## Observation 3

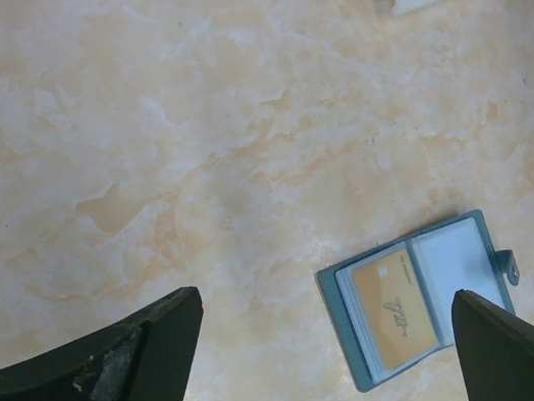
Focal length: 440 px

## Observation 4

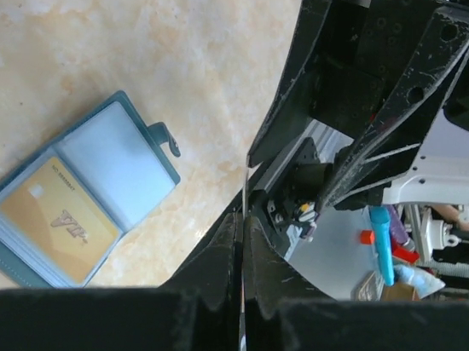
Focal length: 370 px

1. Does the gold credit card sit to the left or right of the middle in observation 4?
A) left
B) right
A
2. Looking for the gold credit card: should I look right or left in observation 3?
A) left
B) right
B
